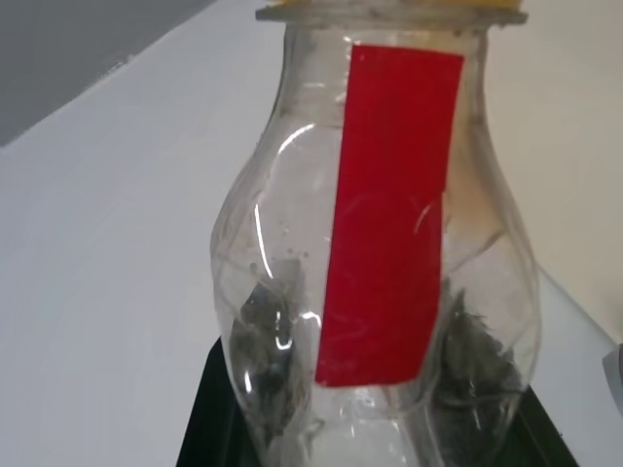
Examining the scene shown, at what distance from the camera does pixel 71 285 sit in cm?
40.9

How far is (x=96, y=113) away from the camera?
19.00 inches

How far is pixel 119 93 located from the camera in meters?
0.491

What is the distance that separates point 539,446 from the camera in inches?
2.50

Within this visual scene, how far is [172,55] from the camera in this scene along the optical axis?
506mm

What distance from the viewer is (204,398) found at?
0.066 meters

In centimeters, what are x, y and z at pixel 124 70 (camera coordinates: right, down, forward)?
(-25.0, -22.1, 50.8)

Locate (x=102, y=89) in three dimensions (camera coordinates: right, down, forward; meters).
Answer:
(-0.272, -0.192, 0.497)

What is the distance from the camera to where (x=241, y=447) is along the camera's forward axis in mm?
64

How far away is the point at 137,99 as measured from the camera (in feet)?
1.583

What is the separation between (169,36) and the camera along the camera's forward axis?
0.517 metres
